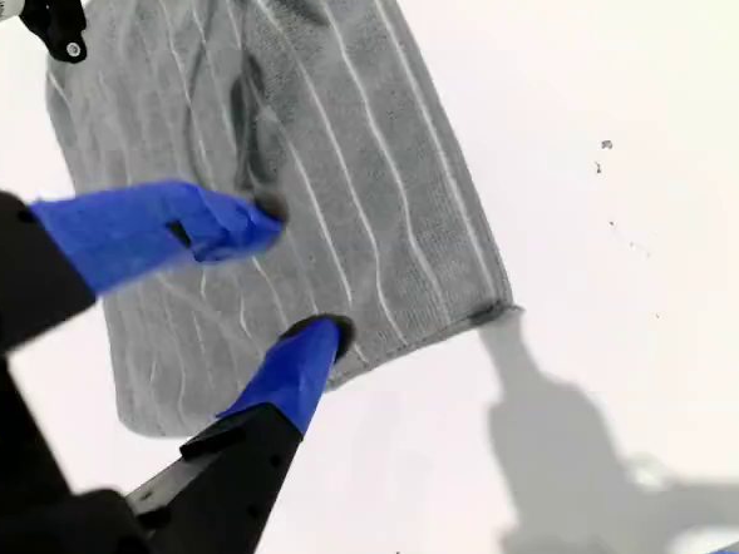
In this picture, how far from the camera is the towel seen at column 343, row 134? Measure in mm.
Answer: The camera is 277 millimetres from the towel seen at column 343, row 134.
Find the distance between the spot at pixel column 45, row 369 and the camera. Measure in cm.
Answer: The camera is 48.1 centimetres from the spot at pixel column 45, row 369.
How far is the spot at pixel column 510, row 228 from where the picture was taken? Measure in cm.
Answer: That's 23.2 centimetres.
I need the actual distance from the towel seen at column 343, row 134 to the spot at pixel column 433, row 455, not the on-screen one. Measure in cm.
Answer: Straight line: 15.7 centimetres.
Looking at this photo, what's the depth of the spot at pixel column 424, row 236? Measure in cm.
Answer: Close to 25.2 centimetres.
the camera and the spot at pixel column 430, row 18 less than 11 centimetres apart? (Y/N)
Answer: N
